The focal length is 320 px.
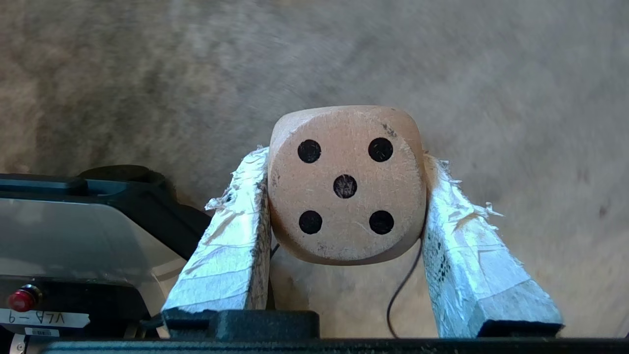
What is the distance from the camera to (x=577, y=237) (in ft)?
2.012

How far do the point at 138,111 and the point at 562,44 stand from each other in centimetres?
71.2

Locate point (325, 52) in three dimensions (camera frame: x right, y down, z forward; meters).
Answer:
(0.013, -0.207, 0.514)

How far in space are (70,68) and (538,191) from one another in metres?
0.852

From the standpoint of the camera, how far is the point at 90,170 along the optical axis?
0.527m

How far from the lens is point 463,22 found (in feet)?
1.628

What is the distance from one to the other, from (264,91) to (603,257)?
73.3cm

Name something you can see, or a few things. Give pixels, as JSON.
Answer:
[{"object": "beige die", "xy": [345, 184]}]

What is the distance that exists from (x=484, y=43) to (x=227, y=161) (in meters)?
0.471

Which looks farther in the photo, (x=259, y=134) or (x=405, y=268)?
(x=405, y=268)

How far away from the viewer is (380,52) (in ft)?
1.677

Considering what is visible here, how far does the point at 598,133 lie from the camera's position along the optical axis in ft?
1.803

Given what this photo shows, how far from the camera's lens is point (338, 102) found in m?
0.535

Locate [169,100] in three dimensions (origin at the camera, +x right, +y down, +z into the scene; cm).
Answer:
(-25.3, -13.7, 54.3)

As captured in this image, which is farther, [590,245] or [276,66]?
[590,245]

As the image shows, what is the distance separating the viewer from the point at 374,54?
0.513 metres

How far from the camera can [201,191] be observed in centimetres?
58.3
